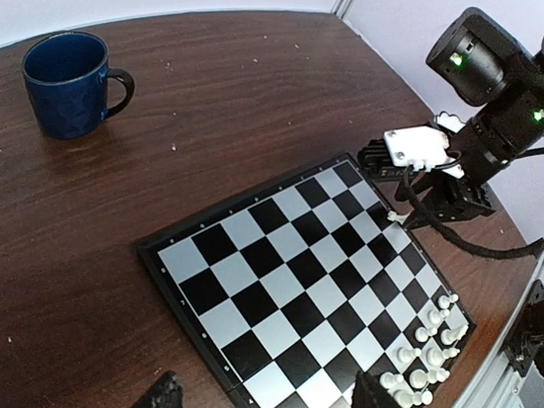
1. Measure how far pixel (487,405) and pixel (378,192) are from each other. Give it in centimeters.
Estimated: 31.4 cm.
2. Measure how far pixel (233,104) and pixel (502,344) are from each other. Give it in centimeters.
Estimated: 49.9 cm.
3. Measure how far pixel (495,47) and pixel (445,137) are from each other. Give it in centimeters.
Estimated: 10.9 cm.
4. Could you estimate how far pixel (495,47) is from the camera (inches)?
7.9 in or so.
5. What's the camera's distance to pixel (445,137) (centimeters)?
29.3 cm.
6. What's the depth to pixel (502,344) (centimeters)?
That's 36.5 cm.
